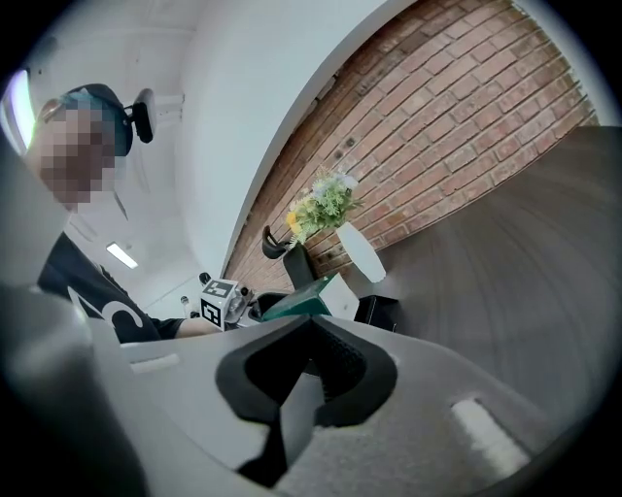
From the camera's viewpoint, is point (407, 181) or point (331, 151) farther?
point (331, 151)

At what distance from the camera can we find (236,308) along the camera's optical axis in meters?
0.25

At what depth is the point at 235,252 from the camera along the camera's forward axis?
1631mm

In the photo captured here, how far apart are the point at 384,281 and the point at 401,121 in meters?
0.53

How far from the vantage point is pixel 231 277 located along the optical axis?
2.28 m

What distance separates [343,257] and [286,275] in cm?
59.5

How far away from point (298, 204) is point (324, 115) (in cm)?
41.9

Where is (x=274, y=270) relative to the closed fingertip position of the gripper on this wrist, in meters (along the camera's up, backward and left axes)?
(-0.157, -1.161, 0.323)

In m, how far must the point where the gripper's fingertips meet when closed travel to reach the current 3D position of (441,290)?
0.29

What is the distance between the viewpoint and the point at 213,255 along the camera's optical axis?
1.86 m

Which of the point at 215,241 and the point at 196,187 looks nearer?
the point at 196,187

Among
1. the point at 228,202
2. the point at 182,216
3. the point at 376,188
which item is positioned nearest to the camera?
the point at 376,188

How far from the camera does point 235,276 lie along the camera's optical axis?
2.11 meters

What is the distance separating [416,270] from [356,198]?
1.225 feet

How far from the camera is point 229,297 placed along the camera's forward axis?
0.25 metres

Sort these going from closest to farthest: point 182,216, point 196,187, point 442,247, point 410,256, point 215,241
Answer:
1. point 442,247
2. point 410,256
3. point 196,187
4. point 215,241
5. point 182,216

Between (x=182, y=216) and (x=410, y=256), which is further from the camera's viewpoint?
(x=182, y=216)

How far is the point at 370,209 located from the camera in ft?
1.88

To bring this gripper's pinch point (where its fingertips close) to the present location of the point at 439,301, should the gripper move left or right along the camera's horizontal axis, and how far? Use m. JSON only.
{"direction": "right", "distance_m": 0.243}

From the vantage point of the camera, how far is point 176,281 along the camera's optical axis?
2753mm

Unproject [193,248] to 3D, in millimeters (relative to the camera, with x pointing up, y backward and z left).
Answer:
(-51, -2739, 2607)

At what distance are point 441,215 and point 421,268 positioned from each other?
26.7 centimetres

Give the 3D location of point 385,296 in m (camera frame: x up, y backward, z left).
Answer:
(-0.129, -0.346, -0.190)

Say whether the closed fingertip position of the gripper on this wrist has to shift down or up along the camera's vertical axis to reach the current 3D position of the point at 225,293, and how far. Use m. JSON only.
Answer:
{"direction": "down", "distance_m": 0.038}

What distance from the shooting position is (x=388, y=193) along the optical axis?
502 millimetres

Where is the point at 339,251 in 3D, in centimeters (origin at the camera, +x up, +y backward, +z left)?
(-2.8, -76.2, -14.7)

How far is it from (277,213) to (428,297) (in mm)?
856
